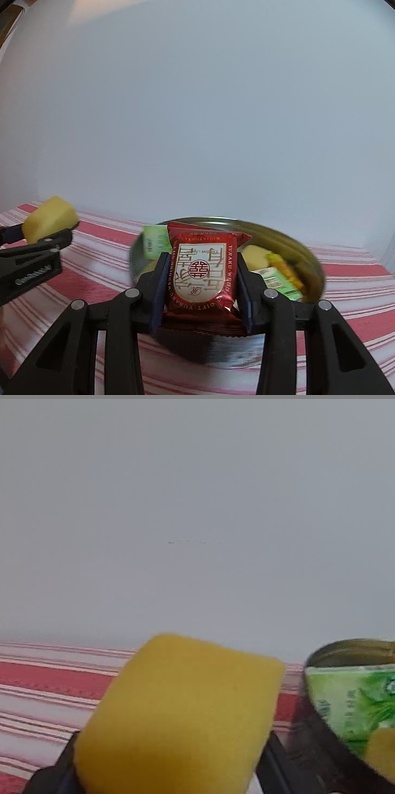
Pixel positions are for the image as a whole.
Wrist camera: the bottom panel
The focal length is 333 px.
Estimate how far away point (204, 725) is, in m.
0.094
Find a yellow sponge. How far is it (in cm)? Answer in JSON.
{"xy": [183, 744], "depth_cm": 9.1}
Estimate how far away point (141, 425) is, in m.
0.355
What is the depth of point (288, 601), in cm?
43.8
